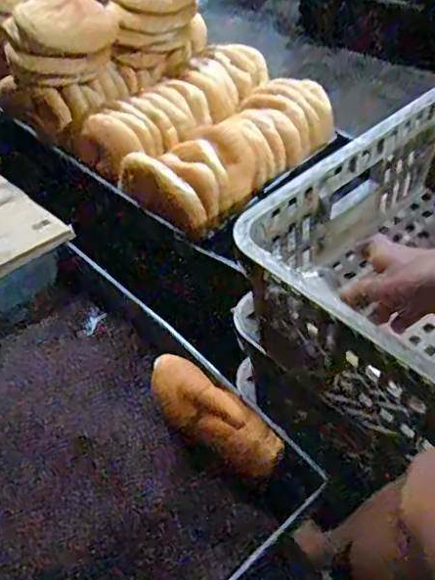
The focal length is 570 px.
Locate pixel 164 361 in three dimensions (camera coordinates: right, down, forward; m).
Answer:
(-0.052, 0.071, 0.555)

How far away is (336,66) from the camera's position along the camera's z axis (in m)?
1.731

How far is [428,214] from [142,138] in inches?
17.68

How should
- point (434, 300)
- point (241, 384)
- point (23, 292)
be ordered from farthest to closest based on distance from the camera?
1. point (241, 384)
2. point (23, 292)
3. point (434, 300)

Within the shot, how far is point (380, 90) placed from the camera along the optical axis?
66.66 inches

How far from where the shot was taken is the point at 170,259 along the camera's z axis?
1023mm

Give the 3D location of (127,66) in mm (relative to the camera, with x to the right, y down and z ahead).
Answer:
(-161, -395, 1055)

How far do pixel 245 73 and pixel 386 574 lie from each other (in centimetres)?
86.9

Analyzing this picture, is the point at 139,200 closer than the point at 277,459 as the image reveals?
No

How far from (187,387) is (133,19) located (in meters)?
0.712

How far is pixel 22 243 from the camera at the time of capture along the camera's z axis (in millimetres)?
714

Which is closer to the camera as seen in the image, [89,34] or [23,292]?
[23,292]

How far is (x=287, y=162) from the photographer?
3.126 feet

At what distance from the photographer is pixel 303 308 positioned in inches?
21.64

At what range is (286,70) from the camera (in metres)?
1.802

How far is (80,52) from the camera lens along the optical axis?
961mm

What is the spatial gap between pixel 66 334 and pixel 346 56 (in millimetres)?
1369

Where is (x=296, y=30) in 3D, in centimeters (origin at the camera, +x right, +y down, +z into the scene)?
(23.0, -75.1, 175.4)

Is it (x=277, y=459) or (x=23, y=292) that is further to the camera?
(x=23, y=292)

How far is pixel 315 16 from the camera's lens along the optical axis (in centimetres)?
170.6

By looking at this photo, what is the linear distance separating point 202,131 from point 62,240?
325 mm

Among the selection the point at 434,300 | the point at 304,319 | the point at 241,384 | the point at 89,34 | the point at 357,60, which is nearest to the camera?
the point at 434,300

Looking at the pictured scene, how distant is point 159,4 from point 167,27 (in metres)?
0.037
